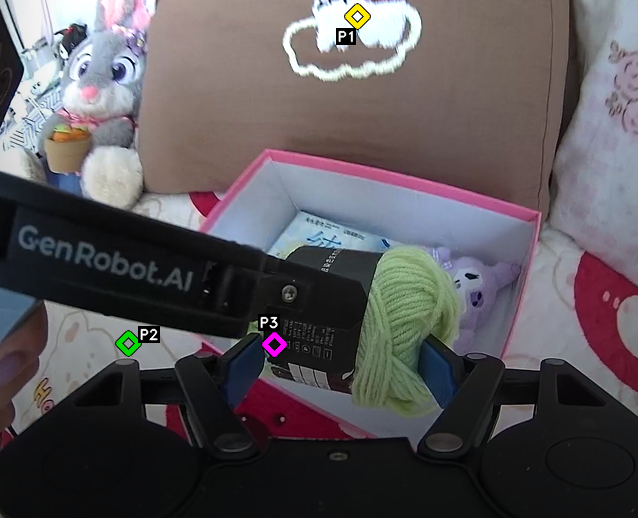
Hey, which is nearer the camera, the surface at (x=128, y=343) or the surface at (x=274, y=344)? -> The surface at (x=274, y=344).
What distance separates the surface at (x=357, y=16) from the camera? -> 0.267 m.
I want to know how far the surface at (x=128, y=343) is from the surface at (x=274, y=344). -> 0.372 m.
